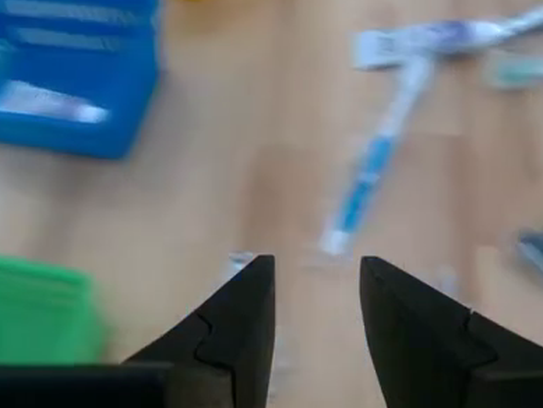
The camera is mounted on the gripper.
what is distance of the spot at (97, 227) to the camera 29.2cm
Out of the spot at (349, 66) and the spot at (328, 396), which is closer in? the spot at (328, 396)
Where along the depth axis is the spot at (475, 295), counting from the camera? 25.5cm
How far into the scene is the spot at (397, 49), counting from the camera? 32.9cm
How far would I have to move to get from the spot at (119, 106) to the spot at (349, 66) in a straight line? 16.8cm
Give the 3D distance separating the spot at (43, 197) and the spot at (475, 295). 27.9cm
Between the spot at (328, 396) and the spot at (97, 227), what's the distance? 17.5cm
